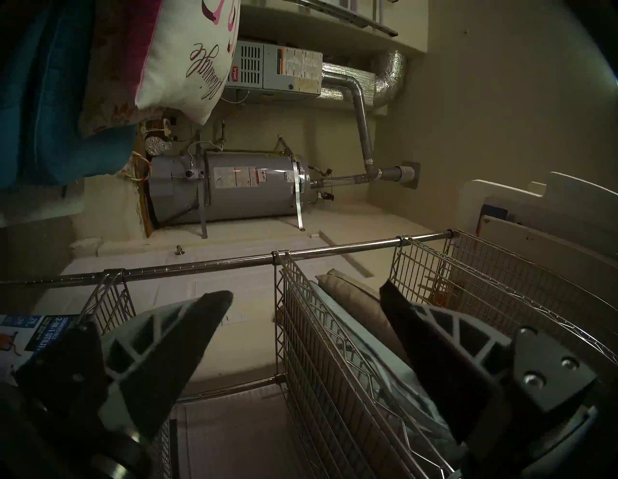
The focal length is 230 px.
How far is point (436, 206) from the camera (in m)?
2.21
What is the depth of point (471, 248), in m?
0.72
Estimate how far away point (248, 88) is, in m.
1.68
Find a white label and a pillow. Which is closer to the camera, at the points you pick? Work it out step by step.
White label: pixel (228, 177), depth ≈ 197.9 cm
Pillow: pixel (357, 298), depth ≈ 48.2 cm
Compare the depths: 48.2 < 197.9
Closer to the camera: pillow
